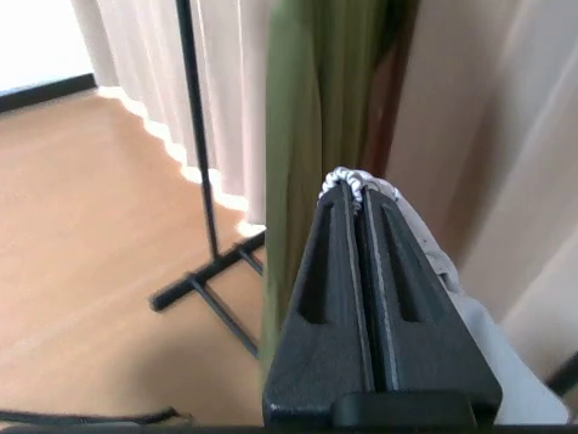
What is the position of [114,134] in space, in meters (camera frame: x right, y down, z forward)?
(-0.631, -0.303, 1.502)

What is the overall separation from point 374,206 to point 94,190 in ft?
4.445

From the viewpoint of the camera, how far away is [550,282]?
531 mm

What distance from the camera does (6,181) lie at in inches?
52.93

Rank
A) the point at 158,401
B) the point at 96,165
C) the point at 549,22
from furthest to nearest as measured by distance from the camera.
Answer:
the point at 96,165 → the point at 158,401 → the point at 549,22

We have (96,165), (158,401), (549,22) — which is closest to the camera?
(549,22)

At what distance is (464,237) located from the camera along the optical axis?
63.3 centimetres

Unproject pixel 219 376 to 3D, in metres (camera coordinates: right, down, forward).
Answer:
(-0.150, 0.350, 0.883)

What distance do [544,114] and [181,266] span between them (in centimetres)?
91.0

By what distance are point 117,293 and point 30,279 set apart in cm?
24.1

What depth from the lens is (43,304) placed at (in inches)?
40.44

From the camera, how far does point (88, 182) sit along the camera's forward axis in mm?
1327

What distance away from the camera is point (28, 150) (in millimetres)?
1455

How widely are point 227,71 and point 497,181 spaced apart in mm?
596

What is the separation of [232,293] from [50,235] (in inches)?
22.61

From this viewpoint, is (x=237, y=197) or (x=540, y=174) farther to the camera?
(x=237, y=197)

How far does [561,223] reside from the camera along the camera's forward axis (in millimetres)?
485

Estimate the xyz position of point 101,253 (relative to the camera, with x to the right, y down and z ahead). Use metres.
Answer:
(-0.509, 0.099, 1.129)

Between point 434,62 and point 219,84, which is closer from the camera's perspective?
point 434,62

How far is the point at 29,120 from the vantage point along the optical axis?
157.1cm

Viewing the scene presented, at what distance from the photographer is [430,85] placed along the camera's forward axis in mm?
519

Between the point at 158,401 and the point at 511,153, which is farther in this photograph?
the point at 158,401

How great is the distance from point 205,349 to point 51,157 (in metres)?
0.940
